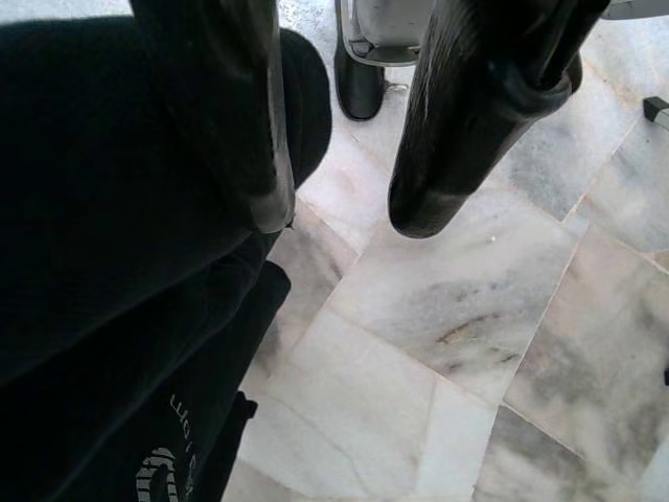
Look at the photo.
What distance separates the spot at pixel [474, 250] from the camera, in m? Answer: 0.663 m.
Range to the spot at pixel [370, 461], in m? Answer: 0.720 m.
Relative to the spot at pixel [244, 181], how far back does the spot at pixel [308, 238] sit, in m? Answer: 0.567 m.
